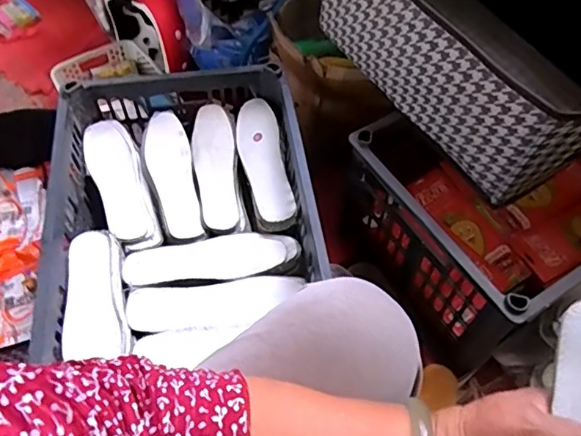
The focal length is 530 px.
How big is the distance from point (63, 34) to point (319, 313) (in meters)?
1.204

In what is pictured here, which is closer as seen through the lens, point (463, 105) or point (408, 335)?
point (408, 335)

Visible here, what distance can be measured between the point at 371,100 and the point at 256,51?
245 millimetres

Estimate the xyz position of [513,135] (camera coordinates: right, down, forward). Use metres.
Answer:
(0.257, -0.095, 0.607)

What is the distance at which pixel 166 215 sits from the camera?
77.3 cm

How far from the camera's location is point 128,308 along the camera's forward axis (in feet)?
2.291

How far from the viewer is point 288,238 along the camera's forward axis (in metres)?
0.754

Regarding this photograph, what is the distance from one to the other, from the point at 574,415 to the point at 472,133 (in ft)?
1.365

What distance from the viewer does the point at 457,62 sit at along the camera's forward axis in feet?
2.040

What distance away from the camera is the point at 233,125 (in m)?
0.865

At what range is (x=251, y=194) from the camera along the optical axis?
0.812 meters

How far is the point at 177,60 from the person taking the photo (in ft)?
3.535

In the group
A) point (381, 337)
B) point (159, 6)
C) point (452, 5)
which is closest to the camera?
point (381, 337)

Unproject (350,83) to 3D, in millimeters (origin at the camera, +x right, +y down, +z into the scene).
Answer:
(97, -218, 854)

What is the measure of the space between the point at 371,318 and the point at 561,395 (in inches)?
5.09

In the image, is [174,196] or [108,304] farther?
[174,196]

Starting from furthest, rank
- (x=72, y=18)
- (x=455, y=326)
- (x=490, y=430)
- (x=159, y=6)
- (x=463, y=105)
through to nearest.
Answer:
(x=72, y=18), (x=159, y=6), (x=455, y=326), (x=463, y=105), (x=490, y=430)

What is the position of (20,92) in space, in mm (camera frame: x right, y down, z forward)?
(-612, -283, 1192)

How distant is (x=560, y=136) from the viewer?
584 mm

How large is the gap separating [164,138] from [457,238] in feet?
1.683

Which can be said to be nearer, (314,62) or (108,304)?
(108,304)

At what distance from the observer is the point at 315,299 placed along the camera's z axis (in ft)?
1.343

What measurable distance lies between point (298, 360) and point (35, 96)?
105.0 cm
